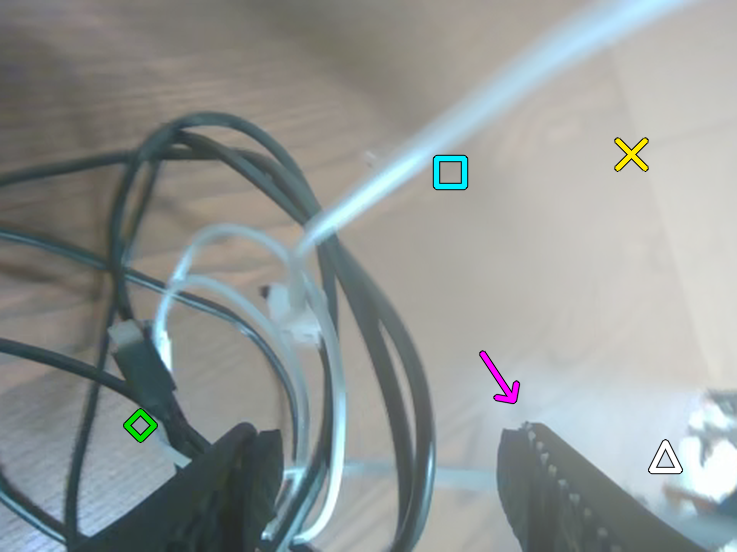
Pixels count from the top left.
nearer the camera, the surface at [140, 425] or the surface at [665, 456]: the surface at [140, 425]
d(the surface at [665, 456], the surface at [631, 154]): 42 cm
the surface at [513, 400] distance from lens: 43 cm
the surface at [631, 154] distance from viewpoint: 70 cm
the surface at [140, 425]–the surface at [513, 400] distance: 30 cm
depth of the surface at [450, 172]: 42 cm
